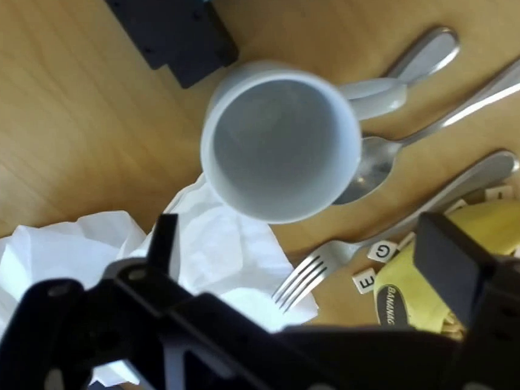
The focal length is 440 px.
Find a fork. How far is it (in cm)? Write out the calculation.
Location: (497, 166)
Opposite edges: (272, 297), (511, 152)
Apparent size = √((511 - 272)² + (297 - 152)²) = 280 px
Actual size ≈ 20.9 cm
Distance from the camera = focal length · actual size / apparent size = 440 · 20.9 / 280 = 32.8 cm
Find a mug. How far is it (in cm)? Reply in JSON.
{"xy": [282, 131], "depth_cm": 31.2}
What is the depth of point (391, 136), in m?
0.325
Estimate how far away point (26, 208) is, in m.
0.344
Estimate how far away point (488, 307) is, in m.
0.093
